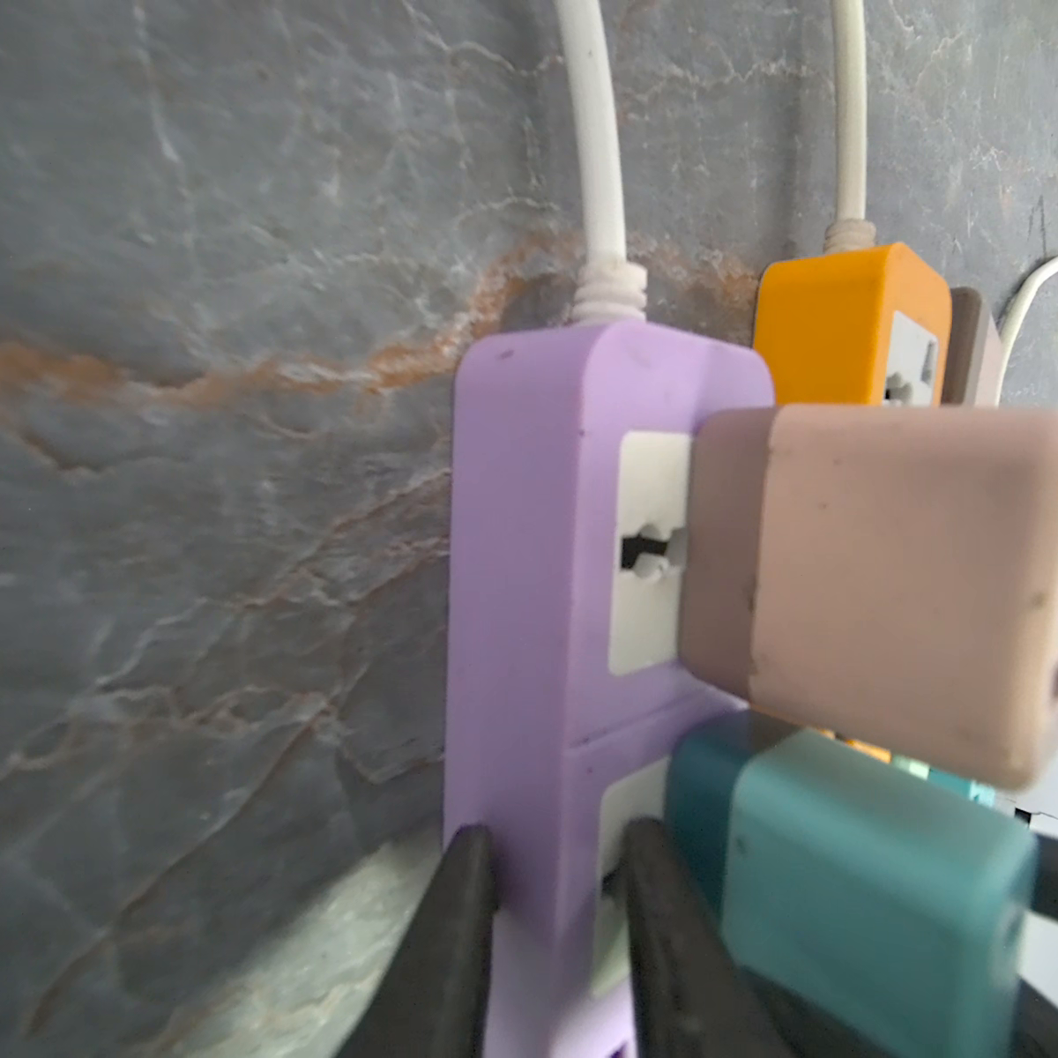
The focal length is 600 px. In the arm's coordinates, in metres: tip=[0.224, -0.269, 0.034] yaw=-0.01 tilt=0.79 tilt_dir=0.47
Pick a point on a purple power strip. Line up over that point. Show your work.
Purple power strip: pixel (556, 725)
Spot straight below the gripper: (542, 864)
Gap right in the picture: about -0.004 m
Gap up in the picture: about 0.026 m
Picture right, in the arm's axes = (cos(yaw), sin(yaw)) = (cos(-0.01), sin(-0.01)) = (1.000, -0.010)
Picture up, in the arm's axes = (-sin(yaw), cos(yaw)) = (0.010, 1.000)
Move = gap right * picture right + gap up * picture up = -0.004 * (1.000, -0.010) + 0.026 * (0.010, 1.000) = (-0.004, 0.026) m
New position = tip + move = (0.224, -0.269) + (-0.004, 0.026) = (0.220, -0.243) m
Length of the move = sqrt((-0.004)^2 + 0.026^2) = 0.026 m
Lined up already (within 0.02 m)? 0.026 >= 0.02, so no
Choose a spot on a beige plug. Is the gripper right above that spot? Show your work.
Beige plug: pixel (885, 582)
Spot straight below the gripper: (542, 864)
Gap right in the picture: about 0.017 m
Gap up in the picture: about 0.047 m
Picture right, in the arm's axes = (cos(yaw), sin(yaw)) = (cos(-0.01), sin(-0.01)) = (1.000, -0.010)
Picture up, in the arm's axes = (-sin(yaw), cos(yaw)) = (0.010, 1.000)
Move = gap right * picture right + gap up * picture up = 0.017 * (1.000, -0.010) + 0.047 * (0.010, 1.000) = (0.017, 0.047) m
New position = tip + move = (0.224, -0.269) + (0.017, 0.047) = (0.241, -0.222) m
Length of the move = sqrt(0.017^2 + 0.047^2) = 0.050 m
Lined up (within 0.02 m)? 0.050 >= 0.02, so no
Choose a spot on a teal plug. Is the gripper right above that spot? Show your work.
Teal plug: pixel (862, 879)
Spot straight below the gripper: (542, 864)
Gap right in the picture: about 0.018 m
Gap up in the picture: about 0.011 m (measured in the arm's xy plane; from this camera angle, the point appears below the landing spot)
Picture right, in the arm's axes = (cos(yaw), sin(yaw)) = (cos(-0.01), sin(-0.01)) = (1.000, -0.010)
Picture up, in the arm's axes = (-sin(yaw), cos(yaw)) = (0.010, 1.000)
Move = gap right * picture right + gap up * picture up = 0.018 * (1.000, -0.010) + 0.011 * (0.010, 1.000) = (0.018, 0.011) m
New position = tip + move = (0.224, -0.269) + (0.018, 0.011) = (0.242, -0.258) m
Length of the move = sqrt(0.018^2 + 0.011^2) = 0.021 m
Lined up (within 0.02 m)? 0.021 >= 0.02, so no
